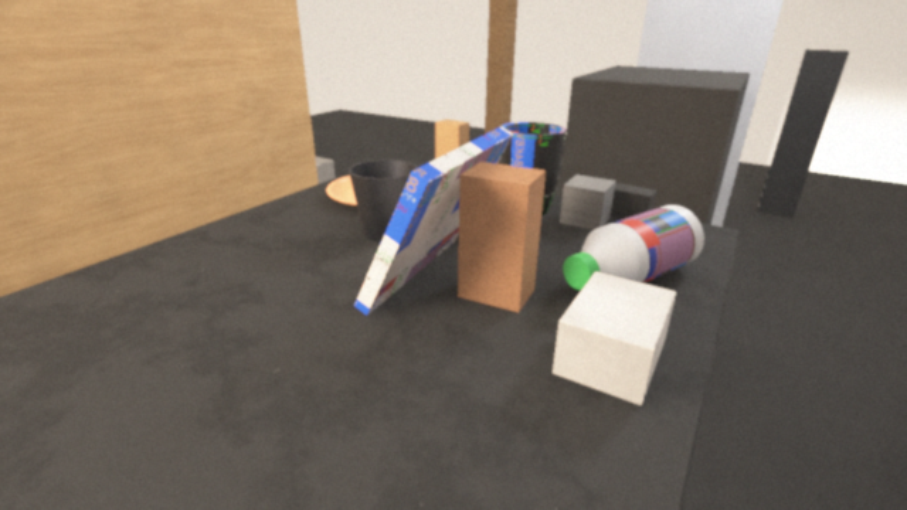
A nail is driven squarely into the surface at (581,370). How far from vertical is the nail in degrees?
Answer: 90°.
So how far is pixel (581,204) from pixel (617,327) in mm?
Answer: 284 mm.
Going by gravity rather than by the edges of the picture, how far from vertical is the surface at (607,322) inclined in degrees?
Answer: 90°.
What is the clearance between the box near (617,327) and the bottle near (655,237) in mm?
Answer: 12 mm.
